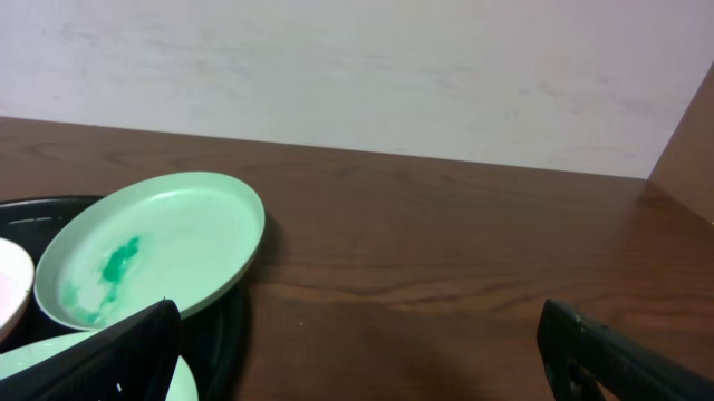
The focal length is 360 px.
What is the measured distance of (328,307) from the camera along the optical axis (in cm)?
31.0

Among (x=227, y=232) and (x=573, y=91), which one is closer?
(x=227, y=232)

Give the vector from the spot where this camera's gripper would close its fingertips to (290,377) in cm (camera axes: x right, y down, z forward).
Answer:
(-4.4, 9.0, 15.8)

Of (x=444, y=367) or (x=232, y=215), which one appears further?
(x=232, y=215)

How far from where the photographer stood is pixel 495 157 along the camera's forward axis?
0.61 m

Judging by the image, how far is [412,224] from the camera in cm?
43.2

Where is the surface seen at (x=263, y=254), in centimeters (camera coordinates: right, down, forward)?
(-8.9, 5.5, 36.0)

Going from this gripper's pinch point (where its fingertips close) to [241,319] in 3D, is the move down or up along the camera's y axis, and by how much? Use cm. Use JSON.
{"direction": "down", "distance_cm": 5.6}

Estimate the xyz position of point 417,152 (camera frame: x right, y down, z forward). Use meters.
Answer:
(0.108, -0.079, 0.609)

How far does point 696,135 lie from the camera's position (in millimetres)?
562

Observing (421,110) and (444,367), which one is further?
(421,110)

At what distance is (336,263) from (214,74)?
1.203 ft

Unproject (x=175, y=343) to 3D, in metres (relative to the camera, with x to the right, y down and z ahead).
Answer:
(-0.047, 0.038, 0.094)

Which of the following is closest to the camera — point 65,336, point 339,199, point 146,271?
point 65,336

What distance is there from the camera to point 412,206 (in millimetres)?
468

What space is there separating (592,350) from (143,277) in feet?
1.04

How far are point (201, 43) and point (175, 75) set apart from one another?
0.07 m

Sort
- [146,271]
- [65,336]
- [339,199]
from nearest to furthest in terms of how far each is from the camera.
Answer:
[65,336]
[146,271]
[339,199]

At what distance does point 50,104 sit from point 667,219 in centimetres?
94.7

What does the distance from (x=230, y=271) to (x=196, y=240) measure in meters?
0.06

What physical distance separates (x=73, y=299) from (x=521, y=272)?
40.6 centimetres

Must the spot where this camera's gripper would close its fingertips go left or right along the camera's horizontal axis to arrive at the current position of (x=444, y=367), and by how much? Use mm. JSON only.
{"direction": "right", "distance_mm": 69}

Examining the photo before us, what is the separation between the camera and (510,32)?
0.52m

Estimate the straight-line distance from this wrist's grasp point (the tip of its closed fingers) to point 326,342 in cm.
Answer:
20.2

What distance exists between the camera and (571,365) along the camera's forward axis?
81mm

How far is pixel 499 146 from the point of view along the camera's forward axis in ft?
1.99

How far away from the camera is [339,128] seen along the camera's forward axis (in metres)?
0.59
